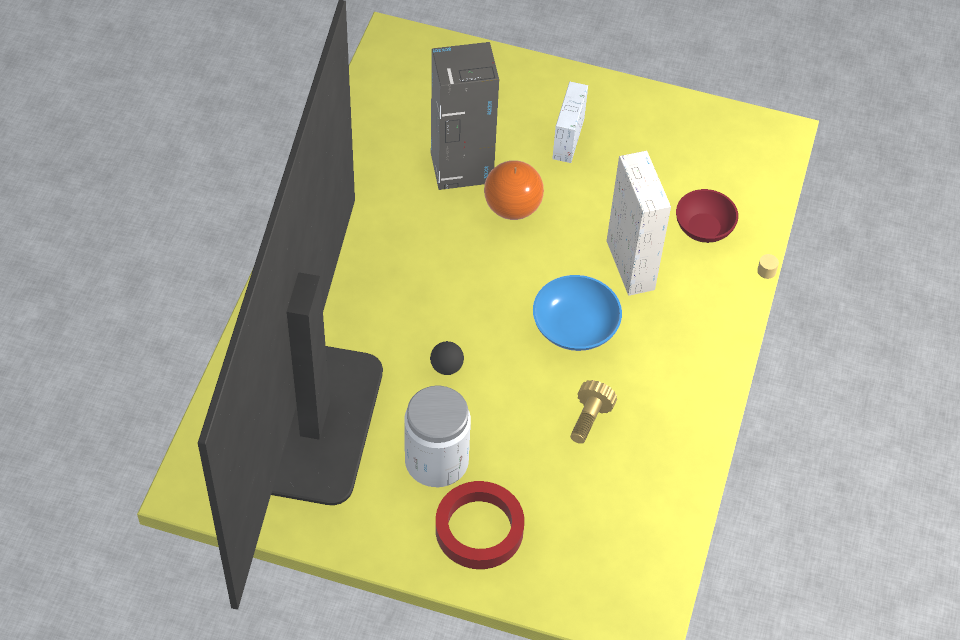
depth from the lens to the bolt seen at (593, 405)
7.1 ft.
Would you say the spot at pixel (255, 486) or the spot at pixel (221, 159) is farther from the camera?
The spot at pixel (221, 159).
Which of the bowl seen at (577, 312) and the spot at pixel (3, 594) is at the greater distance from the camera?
The spot at pixel (3, 594).
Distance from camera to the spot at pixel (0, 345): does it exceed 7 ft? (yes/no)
Yes.
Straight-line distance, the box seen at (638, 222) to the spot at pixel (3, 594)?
4.3 ft.
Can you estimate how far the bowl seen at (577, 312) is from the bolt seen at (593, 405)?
0.5 ft.
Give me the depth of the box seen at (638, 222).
7.2 ft.
